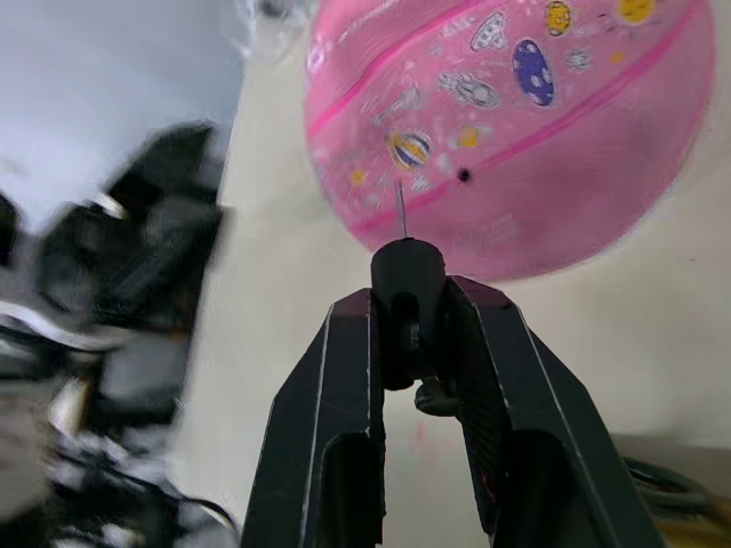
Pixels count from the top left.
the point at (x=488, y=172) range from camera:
18.8 cm
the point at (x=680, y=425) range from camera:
18.4 cm
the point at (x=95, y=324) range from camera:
20.9 cm
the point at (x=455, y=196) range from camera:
19.8 cm
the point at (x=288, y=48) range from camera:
60.4 cm
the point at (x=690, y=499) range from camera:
16.9 cm
